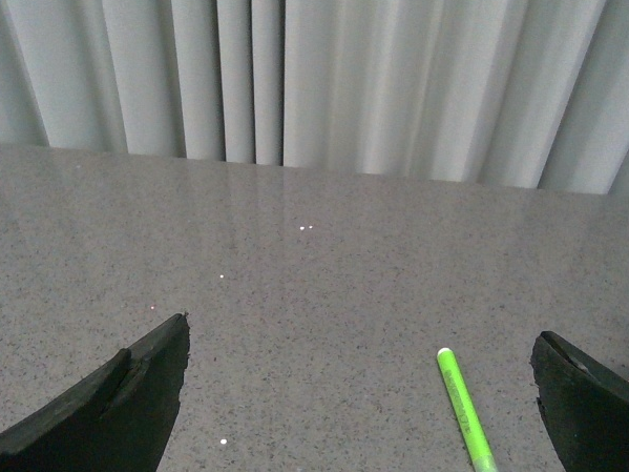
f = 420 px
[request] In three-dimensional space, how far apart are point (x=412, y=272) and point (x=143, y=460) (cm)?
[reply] 42.2cm
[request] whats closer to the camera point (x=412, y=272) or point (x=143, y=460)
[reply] Point (x=143, y=460)
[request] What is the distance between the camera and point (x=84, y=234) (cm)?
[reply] 52.6cm
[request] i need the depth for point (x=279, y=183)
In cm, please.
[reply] 66.0cm
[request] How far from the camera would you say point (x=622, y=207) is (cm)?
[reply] 63.4cm
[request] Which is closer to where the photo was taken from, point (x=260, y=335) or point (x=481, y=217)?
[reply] Point (x=260, y=335)
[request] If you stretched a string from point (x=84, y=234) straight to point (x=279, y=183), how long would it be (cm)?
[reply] 28.2cm
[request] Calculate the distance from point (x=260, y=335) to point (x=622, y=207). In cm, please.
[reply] 59.5cm
